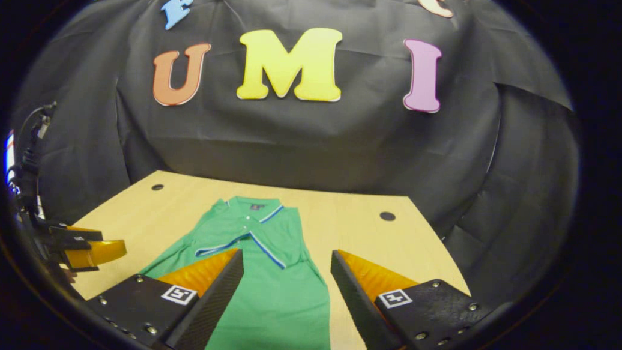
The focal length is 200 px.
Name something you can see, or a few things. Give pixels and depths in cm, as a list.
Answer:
- shirt [272, 301]: 27.3 cm

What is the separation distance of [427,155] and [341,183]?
34.8 cm

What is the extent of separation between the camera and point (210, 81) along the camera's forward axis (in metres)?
0.56

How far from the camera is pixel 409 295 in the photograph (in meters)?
0.07

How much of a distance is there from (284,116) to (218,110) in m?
0.25

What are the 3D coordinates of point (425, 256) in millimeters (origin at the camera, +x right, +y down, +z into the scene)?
(298, 237, 390)

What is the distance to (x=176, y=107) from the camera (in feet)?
1.94

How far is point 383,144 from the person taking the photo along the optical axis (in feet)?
2.03

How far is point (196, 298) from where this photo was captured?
0.06 m

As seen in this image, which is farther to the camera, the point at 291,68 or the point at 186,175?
the point at 186,175

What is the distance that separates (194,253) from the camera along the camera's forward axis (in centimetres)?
33.5

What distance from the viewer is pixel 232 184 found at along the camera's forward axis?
692mm

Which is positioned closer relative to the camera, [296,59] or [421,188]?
[296,59]

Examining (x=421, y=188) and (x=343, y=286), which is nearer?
(x=343, y=286)

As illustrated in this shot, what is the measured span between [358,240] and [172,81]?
930mm

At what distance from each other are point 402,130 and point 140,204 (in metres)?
0.94

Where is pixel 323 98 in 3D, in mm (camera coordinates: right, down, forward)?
(46, -274, 572)

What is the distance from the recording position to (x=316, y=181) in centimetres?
68.8
